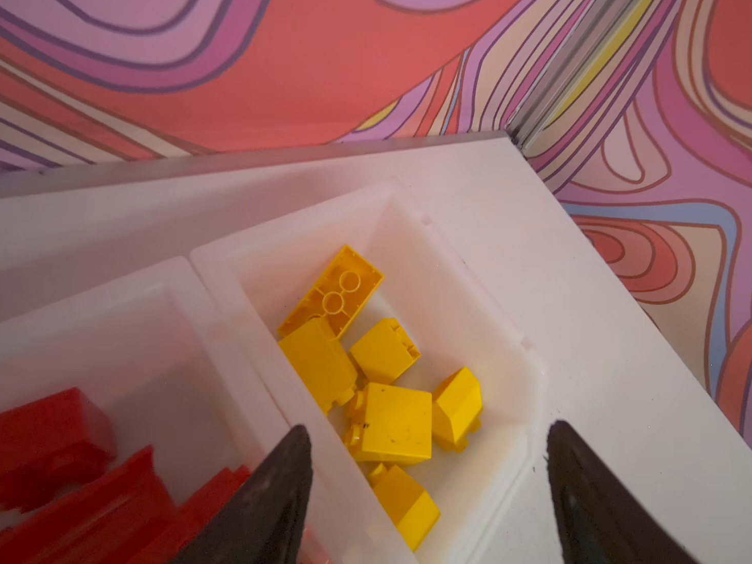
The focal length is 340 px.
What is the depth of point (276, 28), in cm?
24.6
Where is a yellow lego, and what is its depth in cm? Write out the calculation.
Position in the image: (348, 283)
Edge pixels: (311, 288), (352, 320)
Size in pixels = √((352 − 311)² + (320 − 288)²) = 52 px
True size ≈ 3.2 cm
Depth = focal length × true size / size in pixels = 340 × 3.2 / 52 = 20.9 cm
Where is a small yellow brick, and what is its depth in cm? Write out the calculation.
Position in the image: (386, 353)
Edge pixels: (368, 331), (400, 374)
Size in pixels = √((400 − 368)² + (374 − 331)²) = 54 px
True size ≈ 3.2 cm
Depth = focal length × true size / size in pixels = 340 × 3.2 / 54 = 20.1 cm
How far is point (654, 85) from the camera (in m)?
0.400
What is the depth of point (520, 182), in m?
0.432
